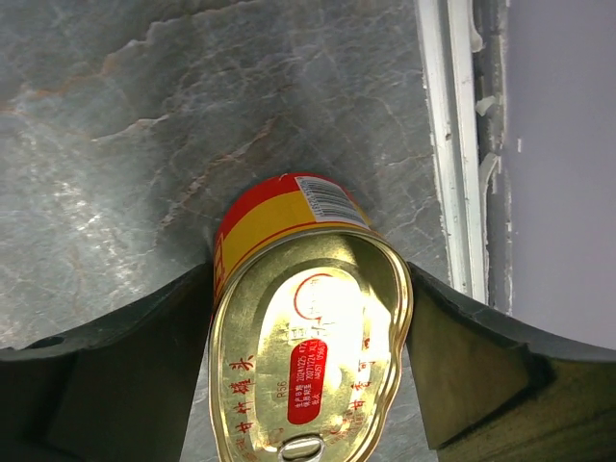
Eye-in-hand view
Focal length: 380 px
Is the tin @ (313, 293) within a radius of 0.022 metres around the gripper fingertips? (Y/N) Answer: N.
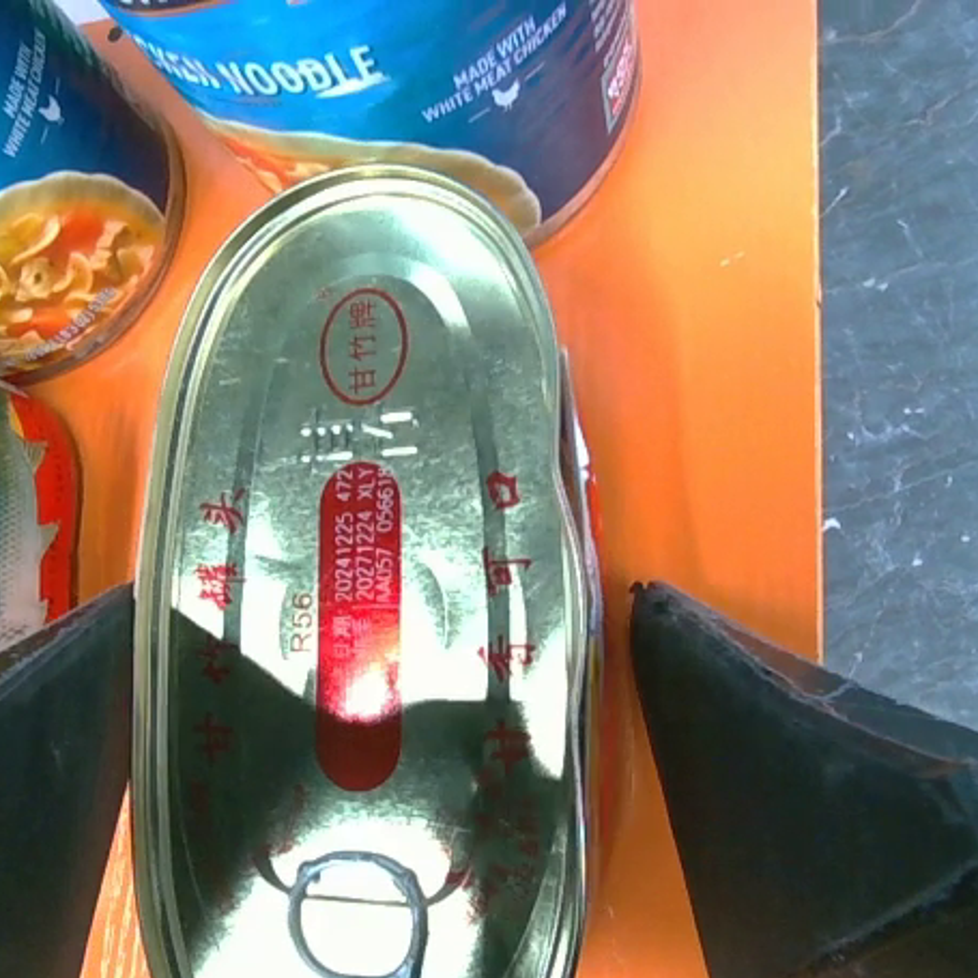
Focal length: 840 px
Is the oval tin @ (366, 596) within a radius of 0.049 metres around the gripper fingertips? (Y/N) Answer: Y.
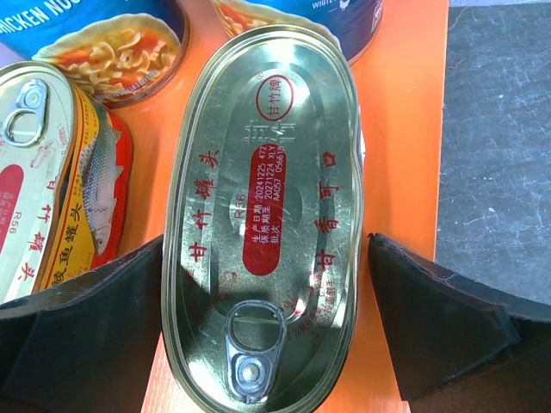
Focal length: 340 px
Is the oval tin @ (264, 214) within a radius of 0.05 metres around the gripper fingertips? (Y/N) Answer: Y.
